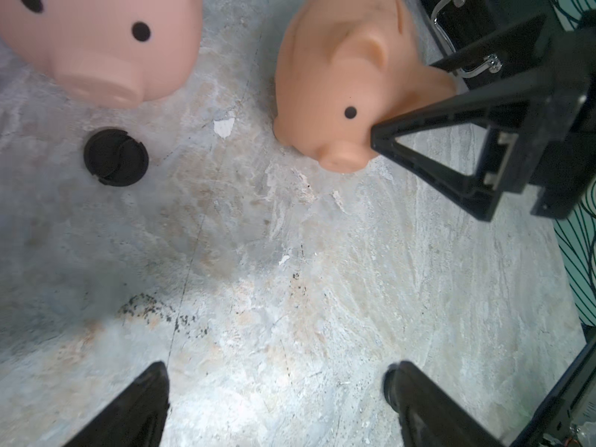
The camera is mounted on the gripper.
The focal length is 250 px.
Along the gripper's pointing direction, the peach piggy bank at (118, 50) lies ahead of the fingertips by seven centimetres.
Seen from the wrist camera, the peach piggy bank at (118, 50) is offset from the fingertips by seven centimetres left.
